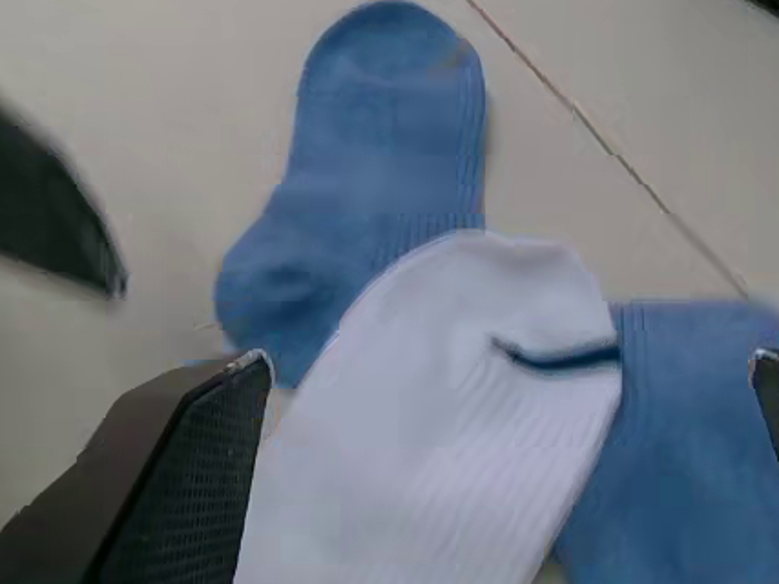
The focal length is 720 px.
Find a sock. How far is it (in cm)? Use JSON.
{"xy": [425, 464], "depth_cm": 19.7}
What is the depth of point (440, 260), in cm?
22.8
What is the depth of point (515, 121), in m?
0.289
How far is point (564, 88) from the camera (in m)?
0.312
